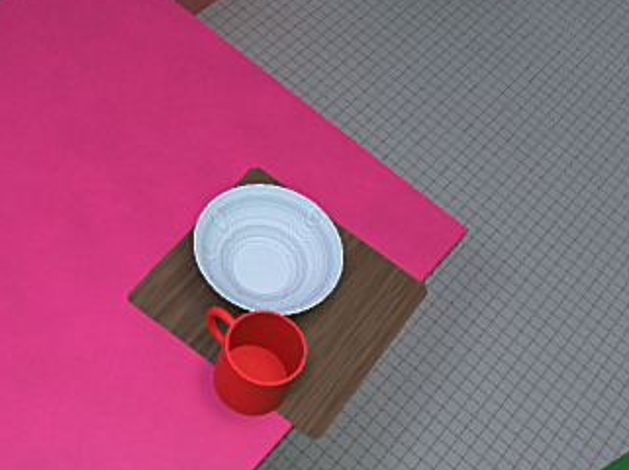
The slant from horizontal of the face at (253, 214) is 43°.
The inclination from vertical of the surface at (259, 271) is 90°.
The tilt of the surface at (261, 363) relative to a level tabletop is 1°.
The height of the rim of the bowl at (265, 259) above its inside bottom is 5.0 cm.
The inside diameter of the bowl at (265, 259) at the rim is 17.1 cm.
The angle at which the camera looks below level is 55°.
